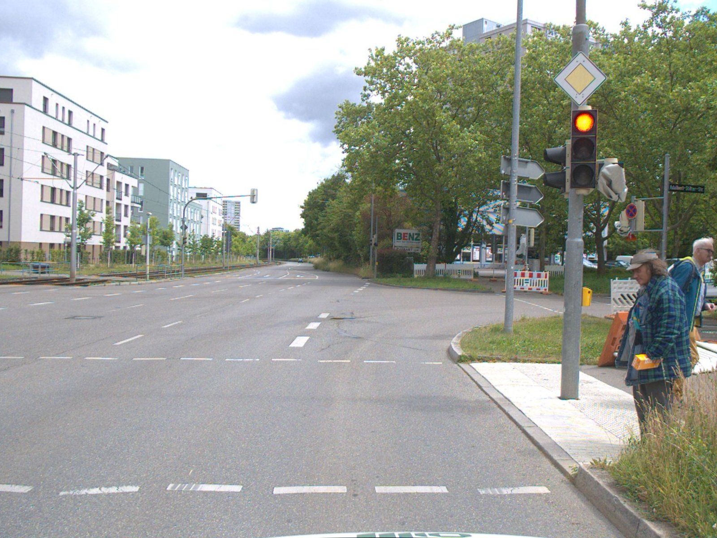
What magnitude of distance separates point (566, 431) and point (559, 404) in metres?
1.24

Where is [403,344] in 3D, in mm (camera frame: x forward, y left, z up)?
(13117, -824, -1316)

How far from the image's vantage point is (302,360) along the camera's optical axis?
11.1 metres

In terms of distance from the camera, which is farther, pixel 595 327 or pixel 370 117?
pixel 370 117

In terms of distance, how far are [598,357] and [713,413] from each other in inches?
288

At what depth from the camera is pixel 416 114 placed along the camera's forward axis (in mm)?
42948

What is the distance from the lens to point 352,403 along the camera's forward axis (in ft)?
25.9

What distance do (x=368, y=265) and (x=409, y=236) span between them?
666 cm

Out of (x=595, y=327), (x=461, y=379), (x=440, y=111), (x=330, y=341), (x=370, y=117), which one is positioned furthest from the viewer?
(x=370, y=117)

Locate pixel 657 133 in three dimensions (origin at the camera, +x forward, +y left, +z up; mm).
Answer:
(38162, -15926, 6886)

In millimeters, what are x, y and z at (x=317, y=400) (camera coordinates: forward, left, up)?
(8128, 453, -1403)

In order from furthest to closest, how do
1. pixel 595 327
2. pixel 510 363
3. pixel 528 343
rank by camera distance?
pixel 595 327 → pixel 528 343 → pixel 510 363

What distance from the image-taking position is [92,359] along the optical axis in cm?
1099

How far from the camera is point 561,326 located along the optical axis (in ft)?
51.6

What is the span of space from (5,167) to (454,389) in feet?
236

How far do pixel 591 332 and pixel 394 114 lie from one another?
30.1 metres

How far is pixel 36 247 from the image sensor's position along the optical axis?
74412 mm

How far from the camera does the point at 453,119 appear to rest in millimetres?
45732

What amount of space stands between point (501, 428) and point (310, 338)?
738cm

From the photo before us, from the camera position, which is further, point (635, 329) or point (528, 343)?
point (528, 343)

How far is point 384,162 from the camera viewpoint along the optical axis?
4482cm

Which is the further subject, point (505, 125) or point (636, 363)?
point (505, 125)

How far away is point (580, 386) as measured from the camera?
8.82m
